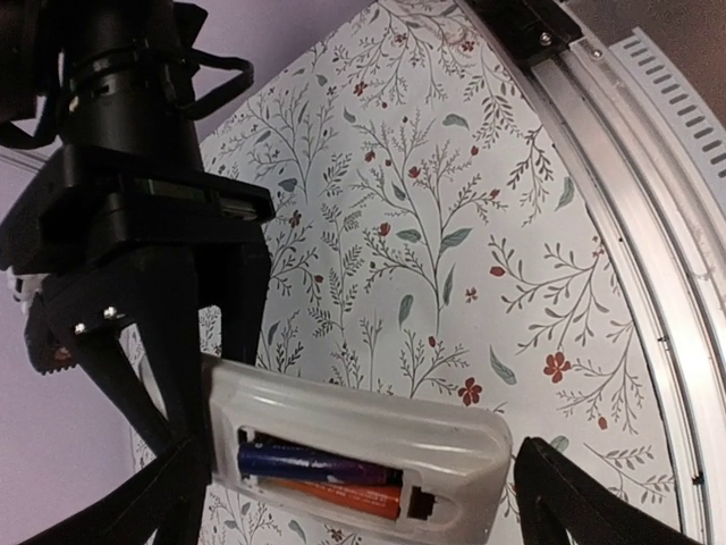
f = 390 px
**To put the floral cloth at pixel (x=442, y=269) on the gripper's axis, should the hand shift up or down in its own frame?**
down

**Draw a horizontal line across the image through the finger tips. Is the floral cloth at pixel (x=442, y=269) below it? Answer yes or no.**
No.

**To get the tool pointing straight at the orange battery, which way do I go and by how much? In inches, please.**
right 0.2 and down 0.4

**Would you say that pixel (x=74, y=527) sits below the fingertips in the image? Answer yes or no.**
Yes.

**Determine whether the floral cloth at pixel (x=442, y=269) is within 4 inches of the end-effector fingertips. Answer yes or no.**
No.

